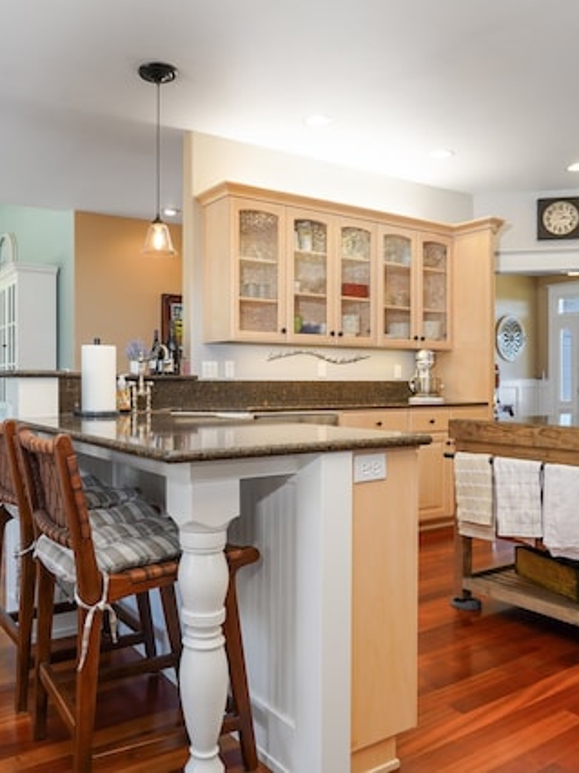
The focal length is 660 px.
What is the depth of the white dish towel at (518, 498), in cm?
260.5
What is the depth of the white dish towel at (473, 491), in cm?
274.8
